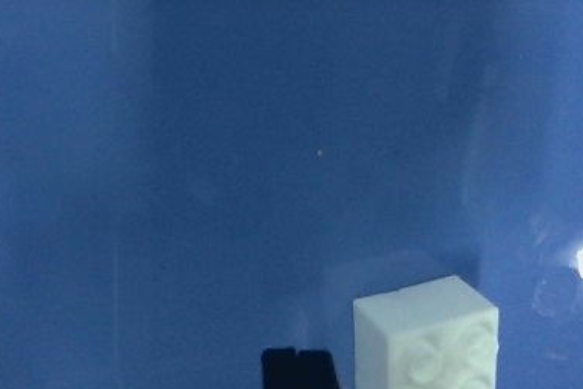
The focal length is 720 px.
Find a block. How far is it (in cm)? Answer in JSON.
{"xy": [426, 337], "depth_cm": 17.7}
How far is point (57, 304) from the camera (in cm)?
16.7
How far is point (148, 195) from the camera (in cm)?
16.6
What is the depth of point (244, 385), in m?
0.19
